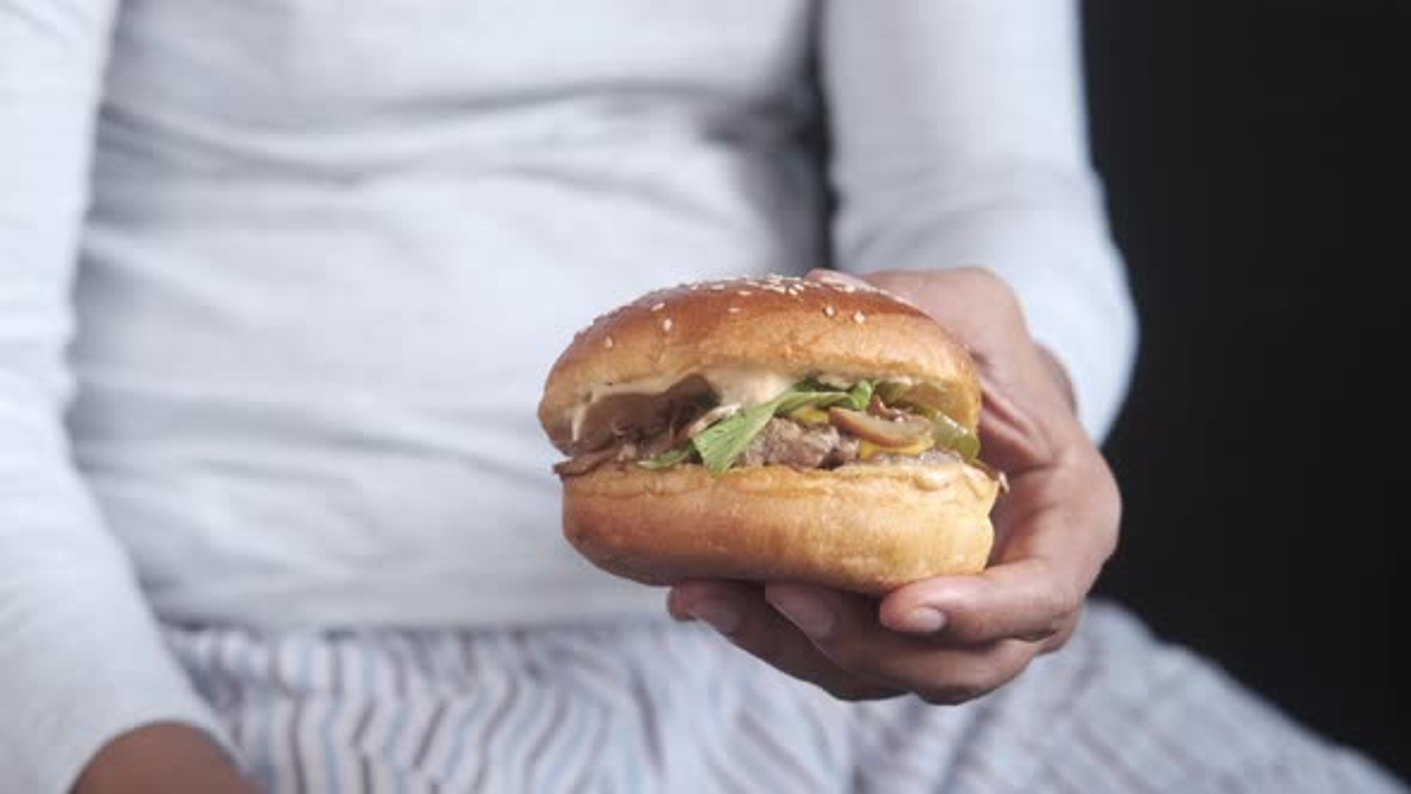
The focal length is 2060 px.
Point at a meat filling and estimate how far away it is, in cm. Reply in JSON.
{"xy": [766, 450], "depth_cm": 51.0}
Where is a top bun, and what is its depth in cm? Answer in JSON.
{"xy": [759, 343], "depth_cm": 49.8}
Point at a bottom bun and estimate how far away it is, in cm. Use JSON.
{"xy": [785, 524], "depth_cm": 49.3}
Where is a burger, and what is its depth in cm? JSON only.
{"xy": [773, 438], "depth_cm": 51.0}
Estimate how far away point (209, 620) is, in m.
0.648
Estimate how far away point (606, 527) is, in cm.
51.0
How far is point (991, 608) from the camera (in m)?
0.504
